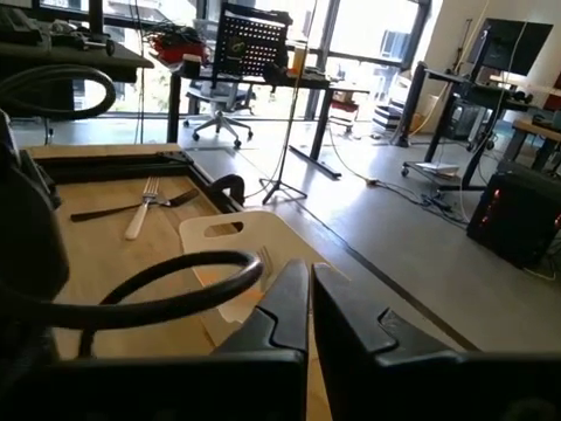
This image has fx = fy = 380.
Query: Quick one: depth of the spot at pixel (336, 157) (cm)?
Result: 393 centimetres from the camera.
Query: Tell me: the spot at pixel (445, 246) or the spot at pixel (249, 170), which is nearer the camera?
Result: It's the spot at pixel (445, 246).
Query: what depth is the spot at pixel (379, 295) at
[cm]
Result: 201 centimetres from the camera.
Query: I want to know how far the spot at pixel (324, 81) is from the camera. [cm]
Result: I'd say 292 centimetres.
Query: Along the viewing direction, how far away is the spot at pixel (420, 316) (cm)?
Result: Estimated at 191 centimetres.
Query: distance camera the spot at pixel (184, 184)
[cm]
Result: Approximately 73 centimetres.
